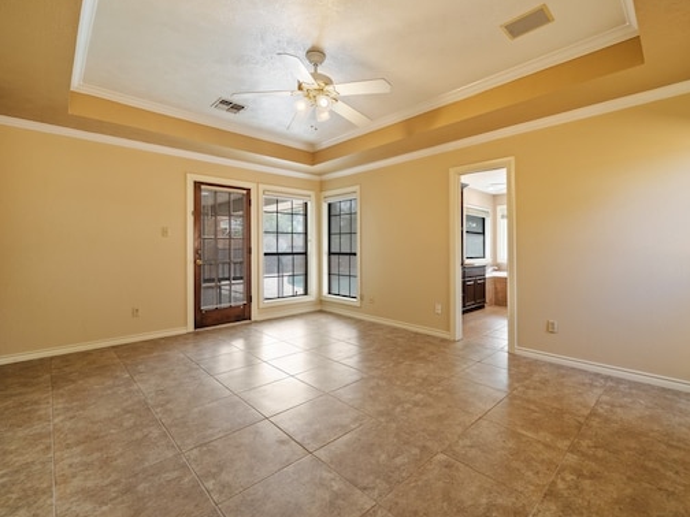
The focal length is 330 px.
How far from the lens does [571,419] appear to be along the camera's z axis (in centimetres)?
228

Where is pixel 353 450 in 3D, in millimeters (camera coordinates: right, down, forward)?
(67, 1166, 2064)

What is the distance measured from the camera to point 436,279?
4543 mm

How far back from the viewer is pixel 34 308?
3.99 meters

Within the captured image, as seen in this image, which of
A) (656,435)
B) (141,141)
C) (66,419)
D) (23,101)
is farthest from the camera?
(141,141)

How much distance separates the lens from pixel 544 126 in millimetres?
3351

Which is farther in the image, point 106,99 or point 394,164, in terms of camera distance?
point 394,164

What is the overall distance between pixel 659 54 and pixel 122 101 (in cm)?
495

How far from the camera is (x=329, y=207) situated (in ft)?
21.3

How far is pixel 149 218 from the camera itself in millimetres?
4662

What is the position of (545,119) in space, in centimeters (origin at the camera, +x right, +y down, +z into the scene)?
(212, -146, 330)

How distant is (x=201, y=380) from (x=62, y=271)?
2.33 meters

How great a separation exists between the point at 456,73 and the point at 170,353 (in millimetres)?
4276

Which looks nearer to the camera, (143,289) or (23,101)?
(23,101)

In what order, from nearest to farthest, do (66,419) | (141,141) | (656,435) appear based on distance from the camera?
1. (656,435)
2. (66,419)
3. (141,141)

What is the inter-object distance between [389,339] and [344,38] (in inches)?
134

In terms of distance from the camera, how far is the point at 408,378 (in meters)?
3.13

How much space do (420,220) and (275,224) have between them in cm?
268

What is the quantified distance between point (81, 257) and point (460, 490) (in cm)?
464

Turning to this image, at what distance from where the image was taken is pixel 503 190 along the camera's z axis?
7832mm

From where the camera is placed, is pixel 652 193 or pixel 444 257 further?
pixel 444 257

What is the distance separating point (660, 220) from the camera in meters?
2.67

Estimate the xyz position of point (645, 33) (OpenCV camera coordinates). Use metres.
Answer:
(1.95, -1.46, 1.97)
